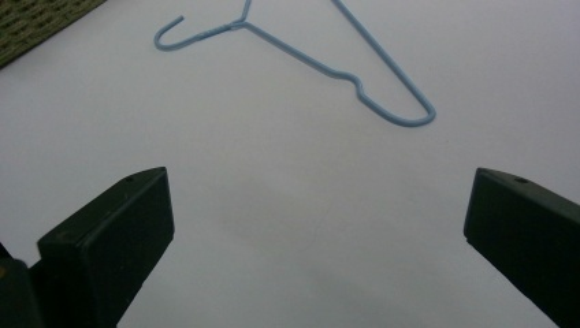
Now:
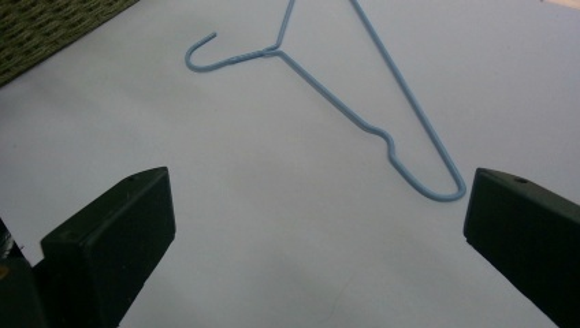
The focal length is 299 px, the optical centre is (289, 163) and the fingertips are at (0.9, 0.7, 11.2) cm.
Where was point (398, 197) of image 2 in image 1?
[371, 129]
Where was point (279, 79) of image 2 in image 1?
[247, 47]
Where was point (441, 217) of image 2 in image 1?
[414, 141]
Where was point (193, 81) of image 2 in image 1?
[164, 59]
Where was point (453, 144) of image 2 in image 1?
[419, 77]
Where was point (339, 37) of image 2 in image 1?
[303, 4]
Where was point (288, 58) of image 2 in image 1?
[254, 27]
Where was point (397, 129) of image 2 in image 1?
[364, 72]
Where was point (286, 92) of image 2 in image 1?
[254, 56]
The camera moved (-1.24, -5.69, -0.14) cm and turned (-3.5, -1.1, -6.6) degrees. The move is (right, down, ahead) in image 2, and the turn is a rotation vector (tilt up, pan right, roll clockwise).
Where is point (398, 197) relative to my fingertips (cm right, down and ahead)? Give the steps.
Match in image 1: (371, 129)
Lens distortion: small
Without the rotation = (371, 129) rotated by (3.5, 1.1, 6.6) degrees = (382, 120)
Disparity in y = 120 - 197 = -77 px
Pixels from centre = 120 - 163 = -43 px
Depth = (focal length · move down - pixels from centre · move ahead) / disparity = (299 · (-5.69) - (-43) · (-0.14)) / (-77) = (-1701.31 - 6.02) / (-77) = -1707.33 / (-77) = 22.2 cm
Right of the camera = (x - centre x) · depth / focal length = (398 - 289) · 22.2 / 299 = 8.1 cm
Down from the camera = (y - centre y) · depth / focal length = (197 - 163) · 22.2 / 299 = 2.5 cm
Offset = (right, down, depth) - fingertips = (8.1, 2.5, 22.2) - (0.9, 0.7, 11.2) = (7.2, 1.8, 11.0) cm
Between the fingers? no
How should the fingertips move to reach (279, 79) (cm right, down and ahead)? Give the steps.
Match in image 1: (247, 47)
Lens distortion: small
Without the rotation = (247, 47) rotated by (3.5, 1.1, 6.6) degrees = (267, 22)
Disparity in y = 22 - 79 = -57 px
Pixels from centre = 22 - 163 = -141 px
Depth = (focal length · move down - pixels from centre · move ahead) / disparity = (299 · (-5.69) - (-141) · (-0.14)) / (-57) = (-1701.31 - 19.74) / (-57) = -1721.05 / (-57) = 30.2 cm
Right of the camera = (x - centre x) · depth / focal length = (279 - 289) · 30.2 / 299 = -1.0 cm
Down from the camera = (y - centre y) · depth / focal length = (79 - 163) · 30.2 / 299 = -8.5 cm
Offset = (right, down, depth) - fingertips = (-1.0, -8.5, 30.2) - (0.9, 0.7, 11.2) = (-1.9, -9.2, 19.0) cm
Between the fingers? no
